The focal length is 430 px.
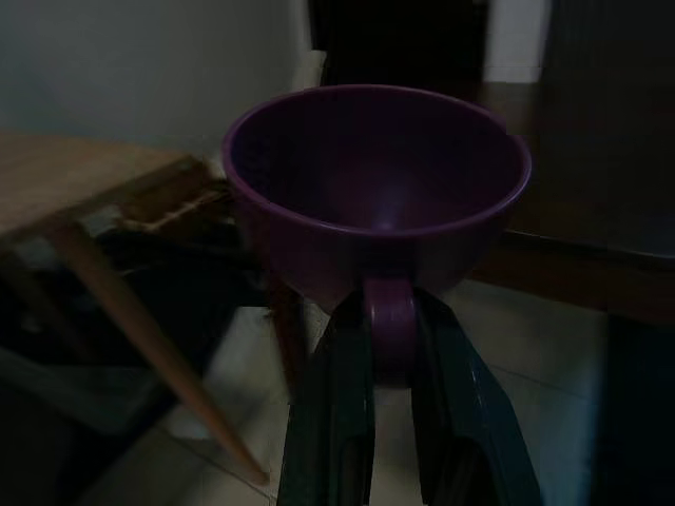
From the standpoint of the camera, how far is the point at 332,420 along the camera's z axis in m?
0.067

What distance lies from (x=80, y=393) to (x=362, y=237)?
3.588 ft

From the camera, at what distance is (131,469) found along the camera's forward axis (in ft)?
2.973

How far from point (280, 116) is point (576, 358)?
41.64 inches

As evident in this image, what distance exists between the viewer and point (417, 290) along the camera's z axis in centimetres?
9.6

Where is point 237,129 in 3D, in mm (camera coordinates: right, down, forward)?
(-29, -34, 120)

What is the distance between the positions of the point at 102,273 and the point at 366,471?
2.119ft

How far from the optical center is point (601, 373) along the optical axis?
37.09 inches

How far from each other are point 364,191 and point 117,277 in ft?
1.858

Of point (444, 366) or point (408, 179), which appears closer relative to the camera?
point (444, 366)

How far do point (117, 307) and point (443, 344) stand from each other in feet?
2.169

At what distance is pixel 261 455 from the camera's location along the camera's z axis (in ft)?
2.916

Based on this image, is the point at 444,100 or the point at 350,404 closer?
the point at 350,404

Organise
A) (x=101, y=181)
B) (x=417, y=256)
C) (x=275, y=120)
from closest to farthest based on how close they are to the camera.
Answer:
(x=417, y=256), (x=275, y=120), (x=101, y=181)

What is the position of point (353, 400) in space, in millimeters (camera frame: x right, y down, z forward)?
(2, 25, 70)

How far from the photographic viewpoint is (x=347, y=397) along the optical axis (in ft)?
0.229

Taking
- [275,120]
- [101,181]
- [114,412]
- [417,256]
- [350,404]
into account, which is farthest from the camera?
[114,412]

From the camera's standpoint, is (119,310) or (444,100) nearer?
(444,100)

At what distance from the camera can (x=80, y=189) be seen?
1.660ft

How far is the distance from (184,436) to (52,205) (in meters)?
0.649

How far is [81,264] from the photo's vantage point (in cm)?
58.6

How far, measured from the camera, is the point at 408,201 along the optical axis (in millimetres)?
176

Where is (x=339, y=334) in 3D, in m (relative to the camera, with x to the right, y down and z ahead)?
(0.000, 0.017, 0.084)
